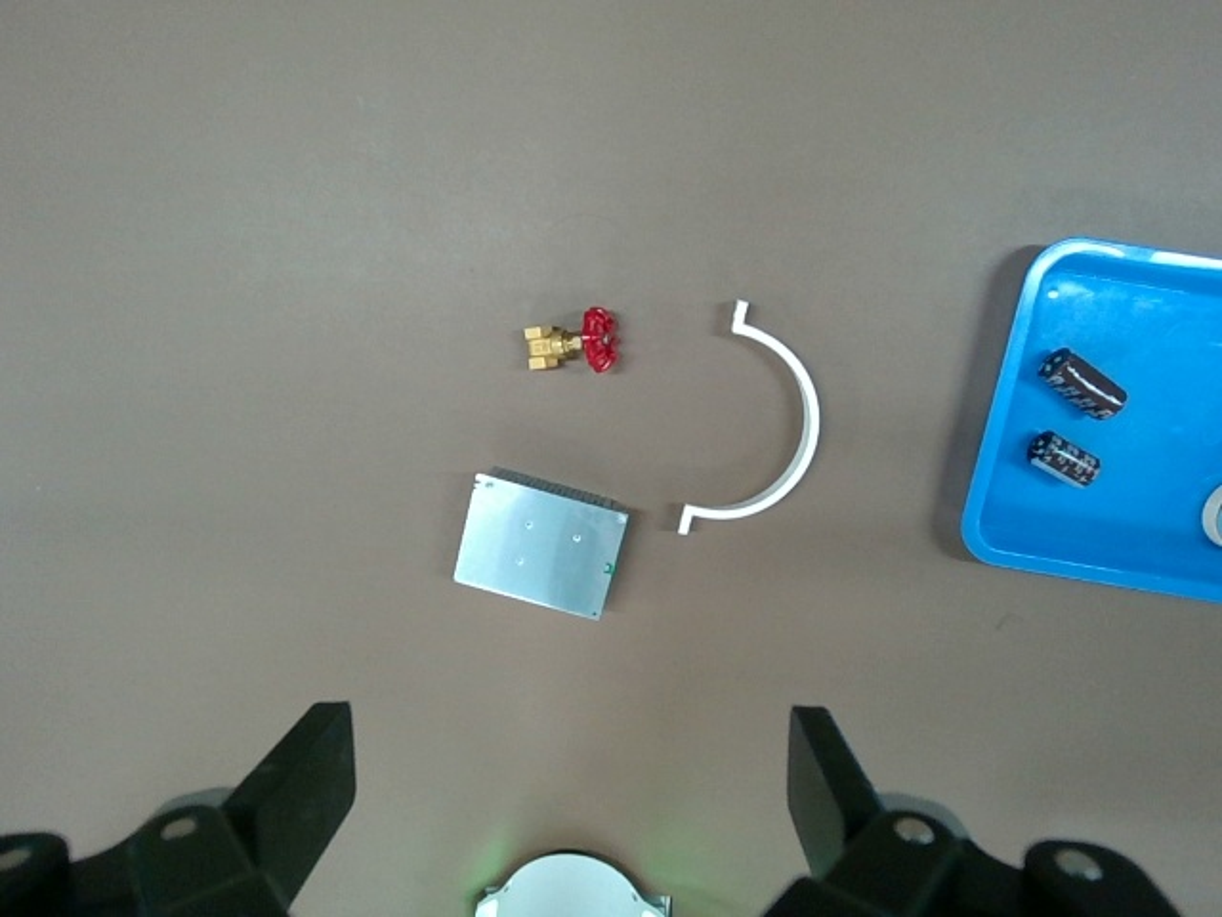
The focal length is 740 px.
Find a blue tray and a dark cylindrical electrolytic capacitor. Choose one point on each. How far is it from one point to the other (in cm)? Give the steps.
Blue tray: pixel (1135, 310), depth ≈ 58.7 cm
Dark cylindrical electrolytic capacitor: pixel (1051, 449), depth ≈ 58.7 cm
Offset across the image ≈ 13.1 cm
Depth offset = 58.7 - 58.7 = 0.0 cm
Distance = √(offset across the image² + depth offset²) = √(13.1² + 0.0²) = 13.1 cm
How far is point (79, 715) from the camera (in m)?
0.724
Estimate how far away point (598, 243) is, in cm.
60.5
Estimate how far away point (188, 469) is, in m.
0.666
